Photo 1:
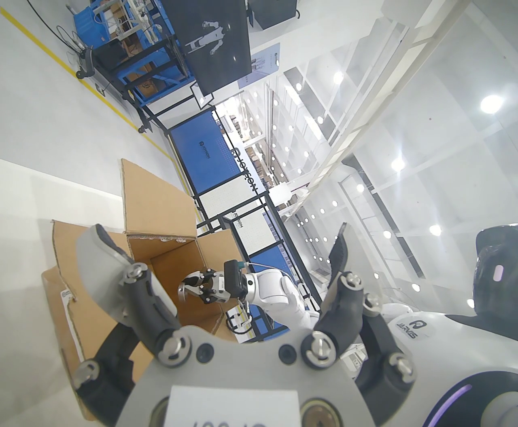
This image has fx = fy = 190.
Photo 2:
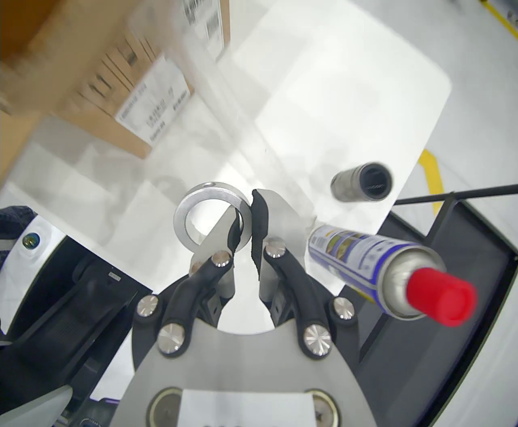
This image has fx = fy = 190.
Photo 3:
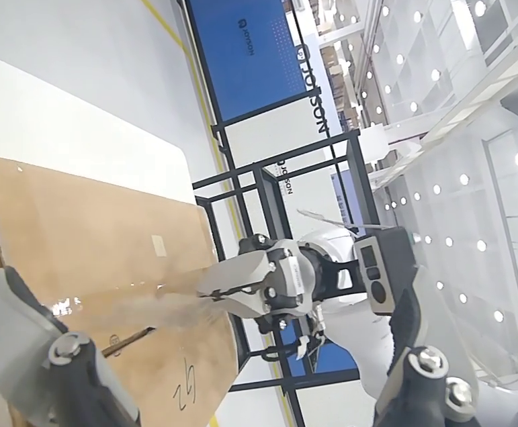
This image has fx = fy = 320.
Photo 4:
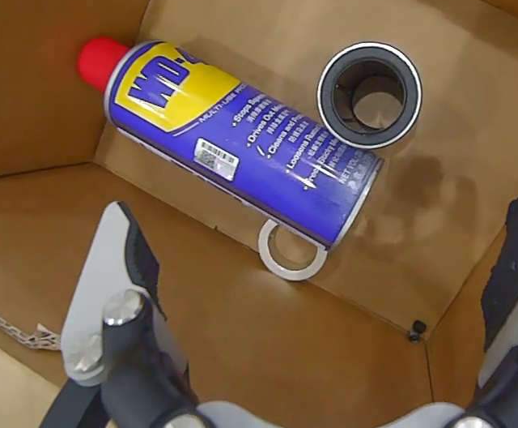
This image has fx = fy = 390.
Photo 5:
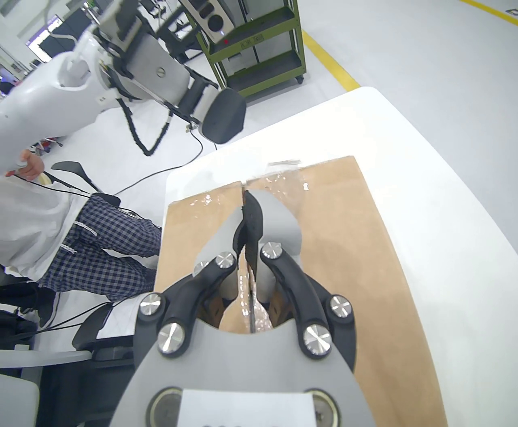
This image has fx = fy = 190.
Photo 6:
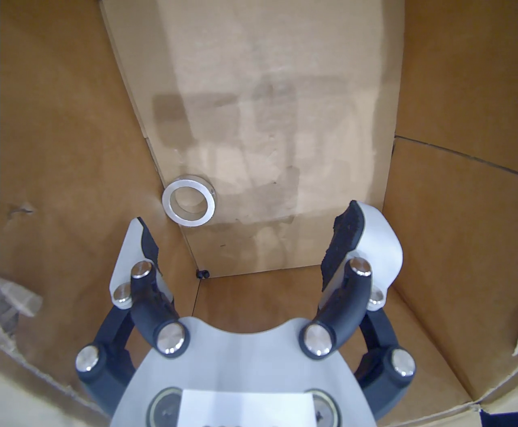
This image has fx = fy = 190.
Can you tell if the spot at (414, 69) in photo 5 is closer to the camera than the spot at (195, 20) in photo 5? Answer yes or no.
No

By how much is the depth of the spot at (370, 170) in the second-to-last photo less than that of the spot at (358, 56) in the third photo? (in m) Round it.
5.1 m

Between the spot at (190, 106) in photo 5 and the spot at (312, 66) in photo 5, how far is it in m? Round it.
1.8 m

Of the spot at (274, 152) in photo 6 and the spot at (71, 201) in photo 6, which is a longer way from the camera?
The spot at (274, 152) in photo 6

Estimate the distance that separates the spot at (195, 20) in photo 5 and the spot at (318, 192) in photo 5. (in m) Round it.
0.2 m

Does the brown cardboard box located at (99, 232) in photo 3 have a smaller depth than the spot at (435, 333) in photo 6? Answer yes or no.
No

